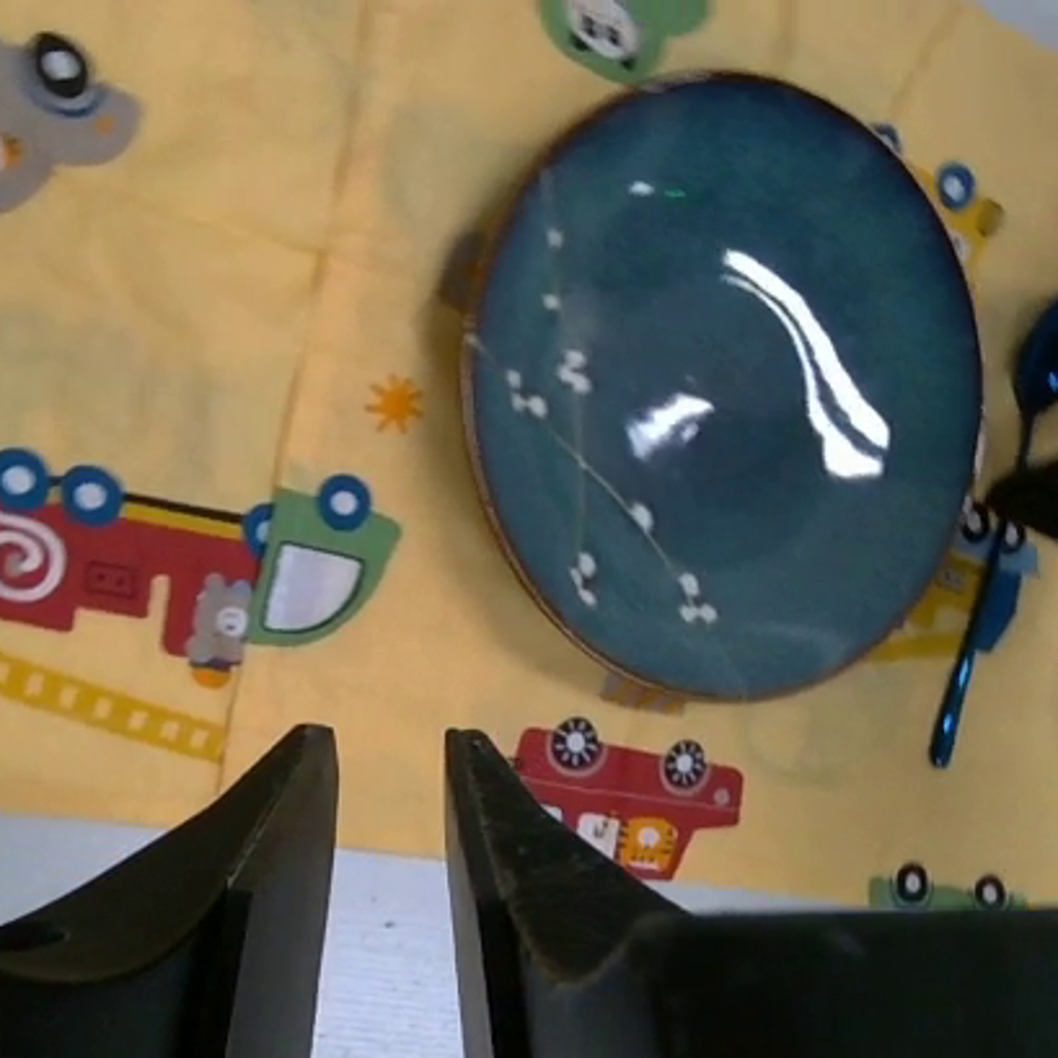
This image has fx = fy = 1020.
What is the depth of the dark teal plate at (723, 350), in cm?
34.7
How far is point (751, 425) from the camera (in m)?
0.372
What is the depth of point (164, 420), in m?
0.310
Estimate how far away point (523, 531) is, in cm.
32.8
